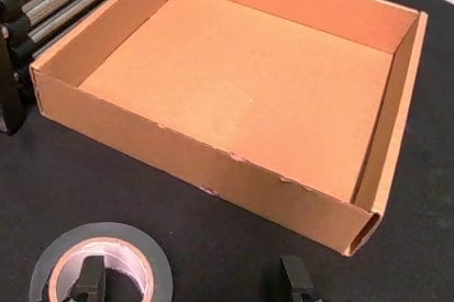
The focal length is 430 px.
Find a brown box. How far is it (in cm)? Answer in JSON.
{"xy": [244, 77], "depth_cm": 31.2}
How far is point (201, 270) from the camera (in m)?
0.21
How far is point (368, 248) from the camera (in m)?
0.23
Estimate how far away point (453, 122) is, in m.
0.29
